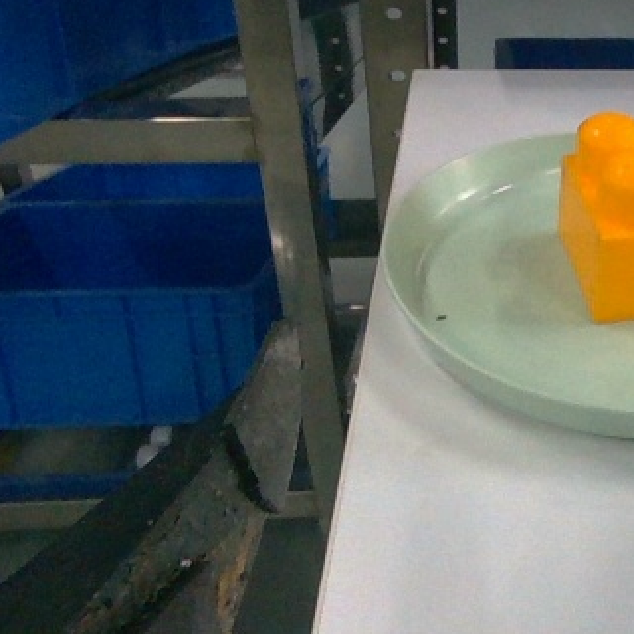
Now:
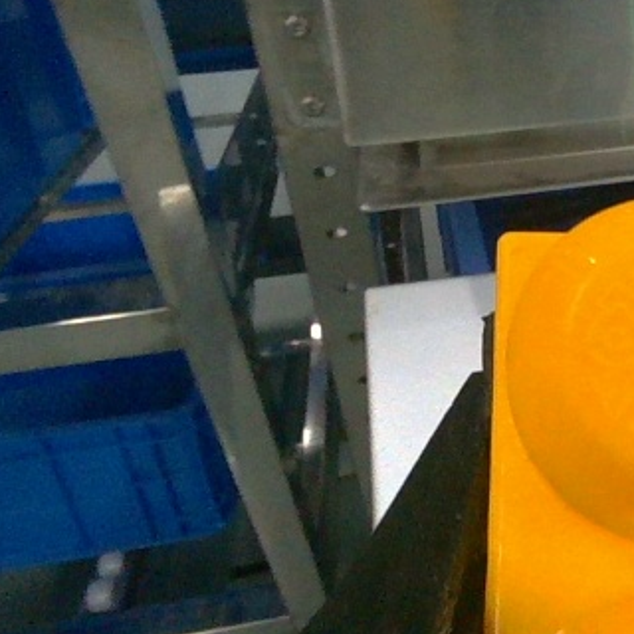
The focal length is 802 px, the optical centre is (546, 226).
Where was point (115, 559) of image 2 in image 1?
[166, 433]
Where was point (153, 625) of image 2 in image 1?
hidden
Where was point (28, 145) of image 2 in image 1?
[154, 25]
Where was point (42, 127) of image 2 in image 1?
[167, 18]
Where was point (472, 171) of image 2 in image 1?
out of view
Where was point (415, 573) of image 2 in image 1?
on the gripper
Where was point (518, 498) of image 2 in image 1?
moved
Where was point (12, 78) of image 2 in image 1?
out of view
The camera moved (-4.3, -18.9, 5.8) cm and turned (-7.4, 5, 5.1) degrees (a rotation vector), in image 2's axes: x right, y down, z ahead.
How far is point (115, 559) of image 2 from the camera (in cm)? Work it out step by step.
In image 1: (166, 433)
Lens distortion: small
With the camera's turn undone = (166, 433) rotated by (7.4, -5, -5.1) degrees = (105, 369)
Disparity in y = 369 − 559 = -190 px
Pixels from centre = 369 − 226 = 143 px
Depth = (focal length × move down − pixels from centre × move ahead) / disparity = (802 × (-18.9) − 143 × 5.8) / (-190) = (-15157.8 − 829.4) / (-190) = -15987.2 / (-190) = 84.1 cm
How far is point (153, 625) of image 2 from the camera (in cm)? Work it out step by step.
In image 1: hidden, so can't triangulate
Estimated depth ≈ 76.8 cm
